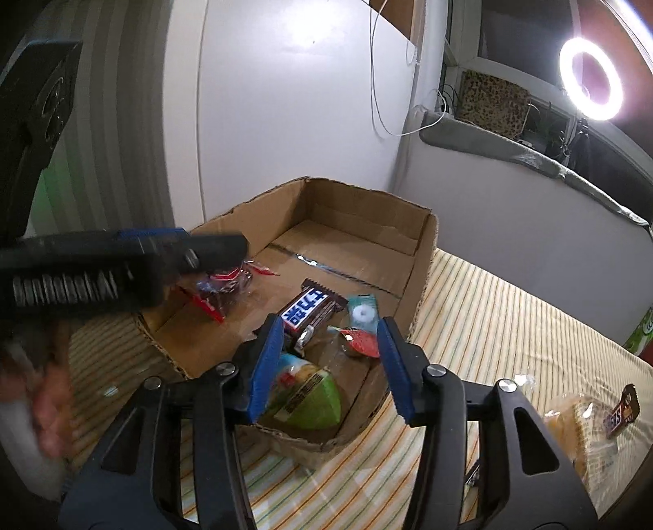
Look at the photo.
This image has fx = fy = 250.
<question>Which one's nearer, pixel (x=369, y=232) or pixel (x=352, y=280)?</question>
<answer>pixel (x=352, y=280)</answer>
<question>What's nearer the camera in this picture, pixel (x=434, y=311) or pixel (x=360, y=440)?</question>
<answer>pixel (x=360, y=440)</answer>
<question>From where this photo was taken, how far away is pixel (x=370, y=462)?</question>
<answer>roughly 4.2 inches</answer>
<question>Looking at this photo, what's the depth of pixel (x=297, y=361)?</question>
<answer>roughly 5.2 inches</answer>
